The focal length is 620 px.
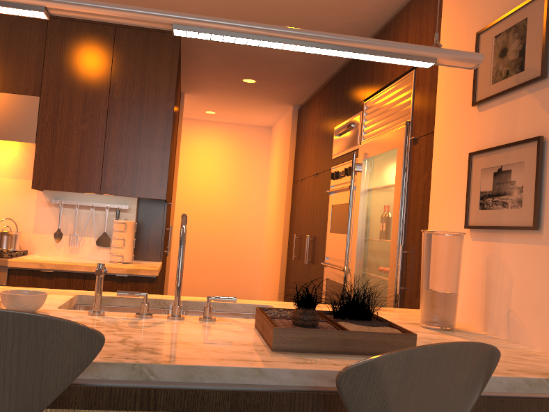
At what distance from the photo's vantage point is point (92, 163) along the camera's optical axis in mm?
4235

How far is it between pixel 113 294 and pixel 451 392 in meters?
1.70

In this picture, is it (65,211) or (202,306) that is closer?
(202,306)

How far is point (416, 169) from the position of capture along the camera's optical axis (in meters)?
3.12

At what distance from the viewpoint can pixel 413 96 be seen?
3248mm

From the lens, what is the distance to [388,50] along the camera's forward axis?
2.03 meters

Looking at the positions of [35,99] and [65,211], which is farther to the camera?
[65,211]

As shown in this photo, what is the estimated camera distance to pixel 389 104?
3636mm

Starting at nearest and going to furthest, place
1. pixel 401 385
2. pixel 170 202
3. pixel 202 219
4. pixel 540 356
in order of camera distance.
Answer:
pixel 401 385 → pixel 540 356 → pixel 170 202 → pixel 202 219

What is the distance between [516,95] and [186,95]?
16.3 ft

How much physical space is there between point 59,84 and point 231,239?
4.27 meters

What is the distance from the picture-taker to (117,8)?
1.89 m

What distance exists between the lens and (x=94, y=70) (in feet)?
14.0

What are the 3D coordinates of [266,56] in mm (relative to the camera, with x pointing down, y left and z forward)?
(-1191, 66, 4888)

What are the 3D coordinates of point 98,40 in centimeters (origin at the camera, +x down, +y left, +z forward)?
(-114, 121, 426)

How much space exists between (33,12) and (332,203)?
10.3ft

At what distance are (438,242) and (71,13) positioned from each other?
4.69ft

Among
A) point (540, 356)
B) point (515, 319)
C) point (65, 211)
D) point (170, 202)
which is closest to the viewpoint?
point (540, 356)

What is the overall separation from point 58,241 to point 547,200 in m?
3.49

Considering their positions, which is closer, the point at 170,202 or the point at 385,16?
the point at 385,16

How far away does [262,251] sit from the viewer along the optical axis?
8.19 meters

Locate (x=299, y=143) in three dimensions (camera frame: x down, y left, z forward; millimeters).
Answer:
(-663, -264, 6477)

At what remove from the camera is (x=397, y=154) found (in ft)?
11.0
